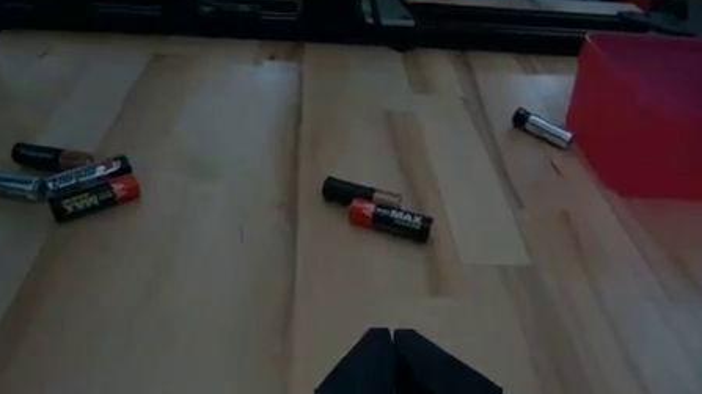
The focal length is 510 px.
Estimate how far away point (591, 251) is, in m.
0.30
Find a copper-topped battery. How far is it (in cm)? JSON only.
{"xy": [343, 190], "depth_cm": 30.9}
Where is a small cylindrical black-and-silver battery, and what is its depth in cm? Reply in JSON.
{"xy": [528, 121], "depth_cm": 39.2}
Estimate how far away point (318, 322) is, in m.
0.25
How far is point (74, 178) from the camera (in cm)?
29.6
